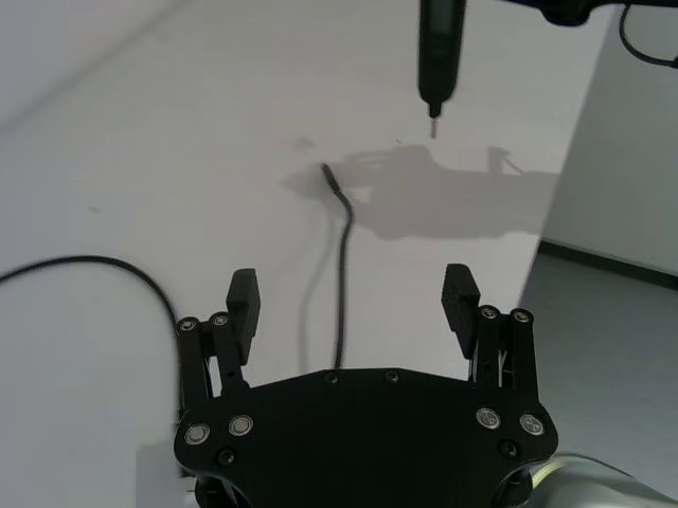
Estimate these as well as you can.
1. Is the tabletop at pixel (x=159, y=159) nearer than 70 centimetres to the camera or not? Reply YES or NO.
YES
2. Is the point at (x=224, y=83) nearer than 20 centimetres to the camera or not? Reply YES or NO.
NO
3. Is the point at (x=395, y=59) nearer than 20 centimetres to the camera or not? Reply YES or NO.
NO
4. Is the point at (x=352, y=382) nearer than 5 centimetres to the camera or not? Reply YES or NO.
NO
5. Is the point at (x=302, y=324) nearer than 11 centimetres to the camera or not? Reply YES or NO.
NO
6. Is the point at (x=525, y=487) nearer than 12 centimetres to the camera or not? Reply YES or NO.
YES
